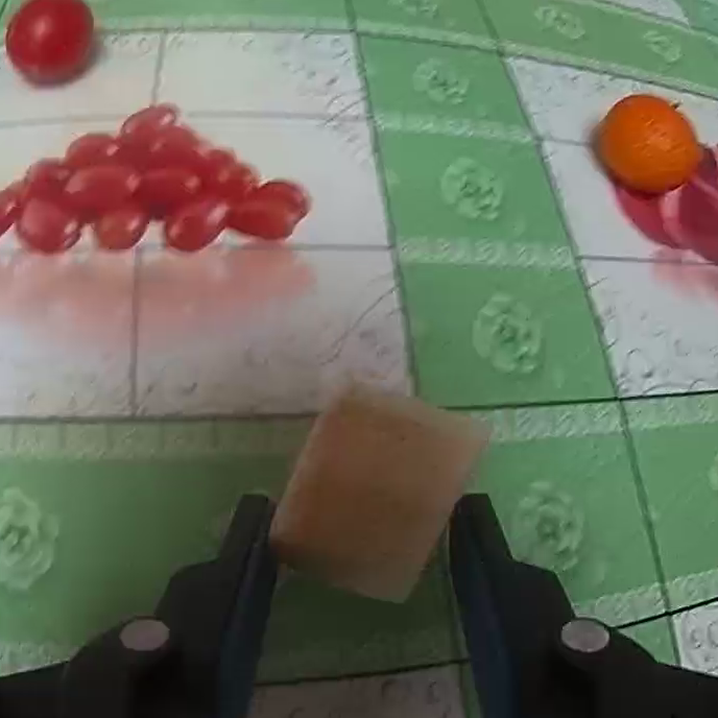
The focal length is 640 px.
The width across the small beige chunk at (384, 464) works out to 26 mm.
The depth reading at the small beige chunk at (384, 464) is 100 mm.
